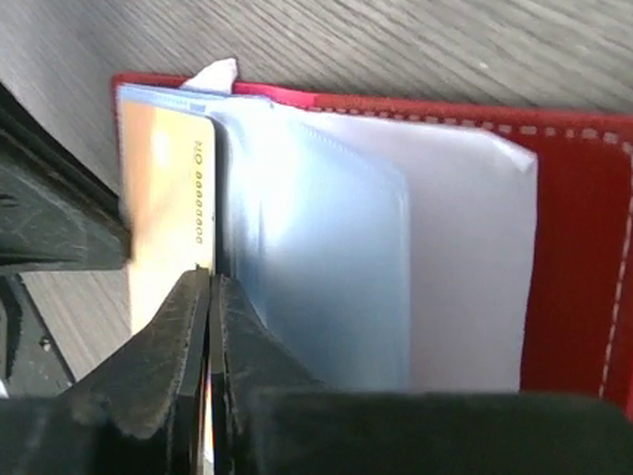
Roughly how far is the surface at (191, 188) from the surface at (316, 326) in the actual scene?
5.1 cm.
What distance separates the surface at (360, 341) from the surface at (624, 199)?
5.1 cm.
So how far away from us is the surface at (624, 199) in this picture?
9.3 cm.
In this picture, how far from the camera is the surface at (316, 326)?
13.4 cm.
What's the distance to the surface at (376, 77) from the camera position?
11.9 cm.
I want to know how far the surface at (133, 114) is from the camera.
17.3 cm.
